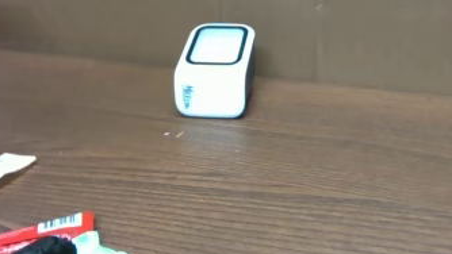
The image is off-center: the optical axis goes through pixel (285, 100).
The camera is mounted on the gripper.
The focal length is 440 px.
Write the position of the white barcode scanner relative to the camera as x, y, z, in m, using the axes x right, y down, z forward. (-0.083, -0.033, 0.535)
